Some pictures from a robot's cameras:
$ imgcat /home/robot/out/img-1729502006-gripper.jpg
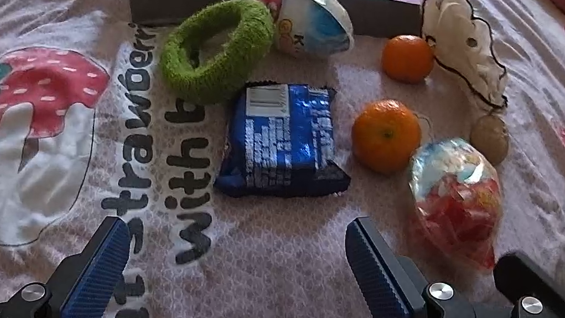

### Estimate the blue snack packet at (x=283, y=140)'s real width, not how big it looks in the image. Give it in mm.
52

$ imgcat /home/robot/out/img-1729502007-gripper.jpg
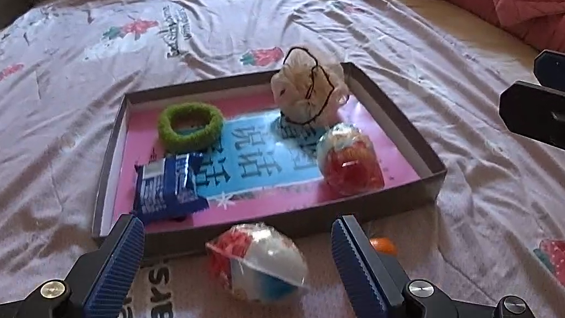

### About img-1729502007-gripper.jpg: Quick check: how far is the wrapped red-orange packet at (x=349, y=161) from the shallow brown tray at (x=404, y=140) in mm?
106

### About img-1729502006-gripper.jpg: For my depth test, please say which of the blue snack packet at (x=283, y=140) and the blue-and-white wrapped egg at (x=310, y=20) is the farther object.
blue-and-white wrapped egg

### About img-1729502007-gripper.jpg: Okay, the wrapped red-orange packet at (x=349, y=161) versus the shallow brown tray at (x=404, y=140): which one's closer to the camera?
wrapped red-orange packet

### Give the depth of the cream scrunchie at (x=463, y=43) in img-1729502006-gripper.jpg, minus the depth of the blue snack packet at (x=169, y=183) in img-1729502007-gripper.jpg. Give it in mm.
-102

